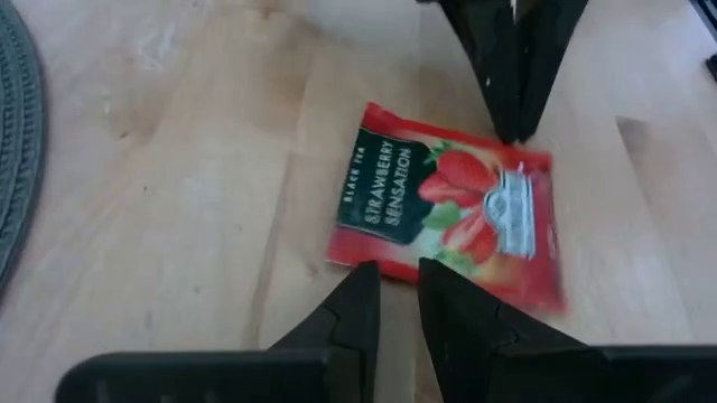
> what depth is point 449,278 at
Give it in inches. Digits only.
3.5
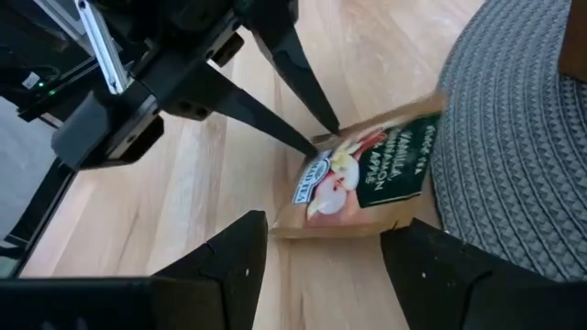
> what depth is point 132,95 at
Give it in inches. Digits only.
5.6
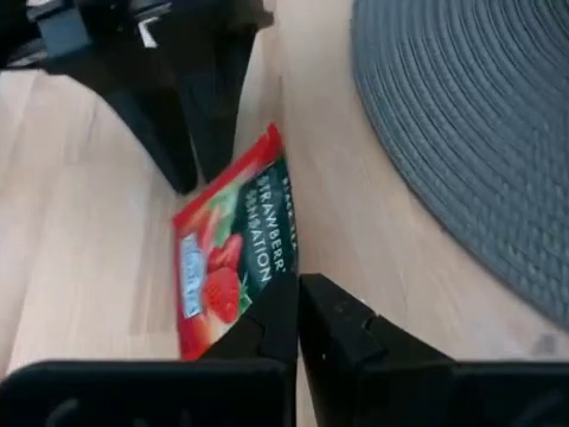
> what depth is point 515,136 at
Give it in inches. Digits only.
5.8
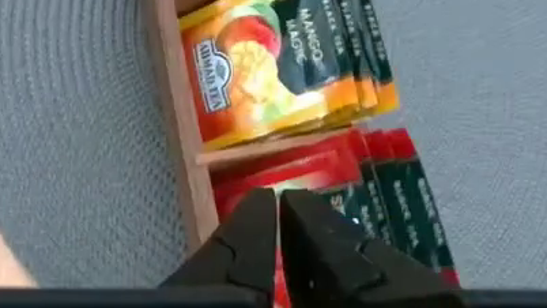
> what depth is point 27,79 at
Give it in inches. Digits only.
7.9
